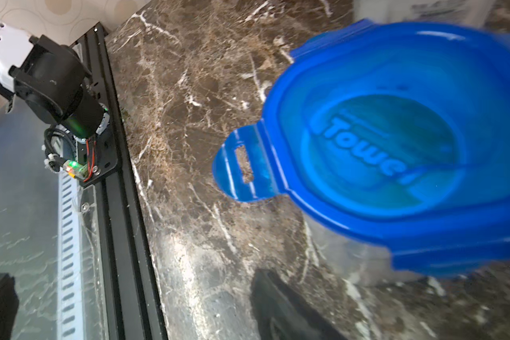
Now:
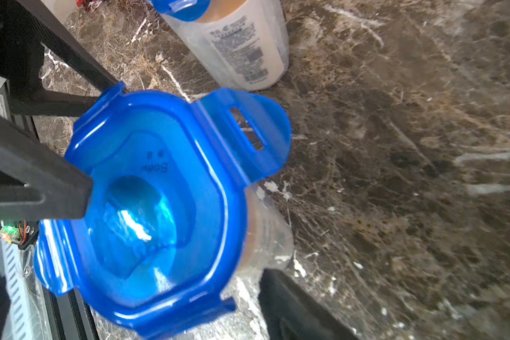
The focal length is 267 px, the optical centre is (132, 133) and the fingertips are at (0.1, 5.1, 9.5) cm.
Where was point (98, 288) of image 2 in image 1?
[318, 196]
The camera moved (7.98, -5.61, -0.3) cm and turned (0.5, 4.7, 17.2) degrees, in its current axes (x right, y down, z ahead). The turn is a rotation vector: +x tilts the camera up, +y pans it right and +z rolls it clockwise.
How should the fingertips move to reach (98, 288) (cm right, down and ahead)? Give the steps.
In image 1: (318, 196)
Lens distortion: small
With the camera's turn undone = (318, 196) rotated by (-0.5, -4.7, -17.2) degrees = (297, 143)
Shift in x = 297 − 98 = 199 px
Pixels from centre = 297 − 132 = 165 px
Depth = (focal length × move right − pixels from centre × move ahead) / shift = (267 × 7.98 − 165 × (-0.3)) / 199 = (2130.66 − (-49.5)) / 199 = 2180.16 / 199 = 11.0 cm
Right of the camera ≈ -1.4 cm
Down from the camera ≈ 6.0 cm
Offset = (right, down, depth) − fingertips = (-1.4, 6.0, 11.0) − (0.1, 5.1, 9.5) = (-1.5, 0.9, 1.5) cm
Between the fingers? maybe
